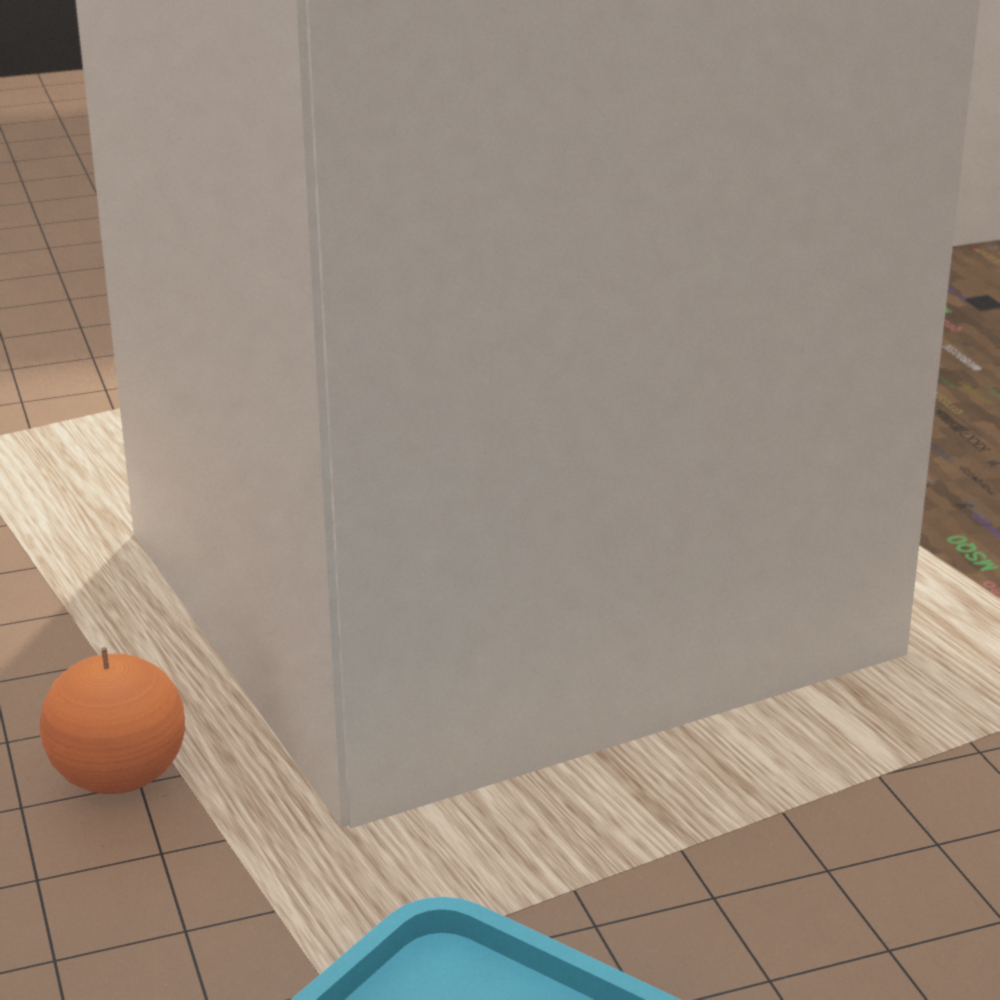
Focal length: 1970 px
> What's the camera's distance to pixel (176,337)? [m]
0.925 meters
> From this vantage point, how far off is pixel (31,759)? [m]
0.909 meters
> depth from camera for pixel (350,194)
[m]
0.730 meters
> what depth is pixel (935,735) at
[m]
0.922 meters
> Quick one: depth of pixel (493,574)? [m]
0.838 meters
